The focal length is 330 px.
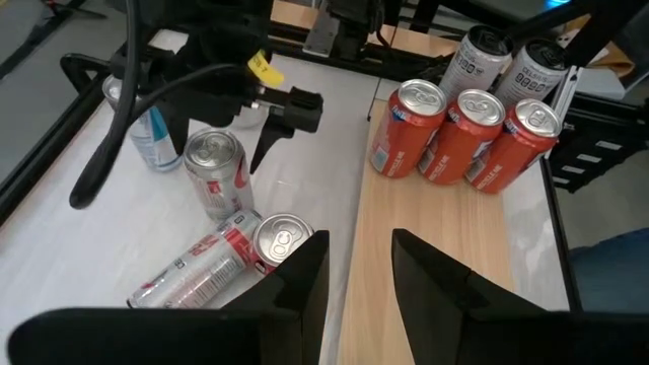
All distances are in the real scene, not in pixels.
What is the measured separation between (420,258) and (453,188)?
1.304 ft

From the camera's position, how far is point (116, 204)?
16.89 inches

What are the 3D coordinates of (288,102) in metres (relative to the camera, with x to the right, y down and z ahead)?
(-0.034, -0.073, 0.290)

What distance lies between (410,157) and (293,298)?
359 mm

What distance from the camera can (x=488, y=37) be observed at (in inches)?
14.73

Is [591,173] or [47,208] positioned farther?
[591,173]

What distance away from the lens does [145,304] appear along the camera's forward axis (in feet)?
1.051

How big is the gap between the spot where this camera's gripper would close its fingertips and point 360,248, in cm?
29.0

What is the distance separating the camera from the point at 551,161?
0.705 m

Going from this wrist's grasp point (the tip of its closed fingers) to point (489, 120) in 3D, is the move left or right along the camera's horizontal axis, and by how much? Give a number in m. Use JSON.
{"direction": "right", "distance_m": 0.165}

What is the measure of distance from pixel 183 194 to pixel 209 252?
135 millimetres

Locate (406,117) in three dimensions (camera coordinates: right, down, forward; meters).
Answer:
(0.084, -0.073, 0.350)

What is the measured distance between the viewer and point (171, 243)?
412 mm

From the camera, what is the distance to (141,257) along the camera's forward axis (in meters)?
0.399

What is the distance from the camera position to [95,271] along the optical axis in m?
0.383

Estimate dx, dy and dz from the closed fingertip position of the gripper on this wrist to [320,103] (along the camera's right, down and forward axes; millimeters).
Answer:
(-16, -95, 196)

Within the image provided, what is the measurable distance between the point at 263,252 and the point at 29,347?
26.1cm

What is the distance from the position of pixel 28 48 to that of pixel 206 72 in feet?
7.183

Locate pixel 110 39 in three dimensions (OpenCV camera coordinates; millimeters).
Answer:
(-1225, -827, 1828)

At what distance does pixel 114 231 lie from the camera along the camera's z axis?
410mm

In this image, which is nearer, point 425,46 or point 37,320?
point 37,320

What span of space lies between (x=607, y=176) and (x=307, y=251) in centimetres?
217.4

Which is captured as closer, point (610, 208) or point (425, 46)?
point (425, 46)

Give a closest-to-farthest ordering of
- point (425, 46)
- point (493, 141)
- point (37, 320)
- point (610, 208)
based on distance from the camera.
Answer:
point (37, 320)
point (493, 141)
point (425, 46)
point (610, 208)

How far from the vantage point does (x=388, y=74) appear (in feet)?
2.021

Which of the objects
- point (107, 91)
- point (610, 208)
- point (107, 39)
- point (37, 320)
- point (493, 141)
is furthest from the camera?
point (107, 39)

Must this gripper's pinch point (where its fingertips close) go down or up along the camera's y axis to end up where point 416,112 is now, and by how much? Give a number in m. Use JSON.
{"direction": "up", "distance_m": 0.096}
